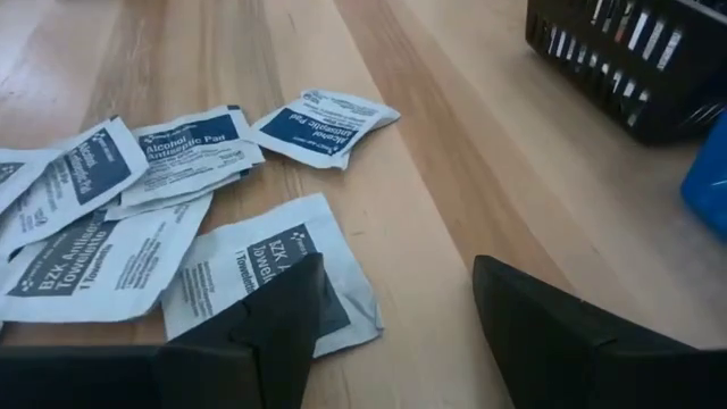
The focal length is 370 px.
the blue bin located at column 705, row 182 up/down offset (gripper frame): 2 centimetres up
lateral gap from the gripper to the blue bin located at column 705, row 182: 10 centimetres to the right
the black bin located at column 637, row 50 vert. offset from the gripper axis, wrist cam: 6 centimetres up
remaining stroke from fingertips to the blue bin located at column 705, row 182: 2 centimetres
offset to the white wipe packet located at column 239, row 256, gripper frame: 5 centimetres to the left, 0 centimetres up, 1 centimetre forward
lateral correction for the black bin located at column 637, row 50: Right
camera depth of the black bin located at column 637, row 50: 13 centimetres
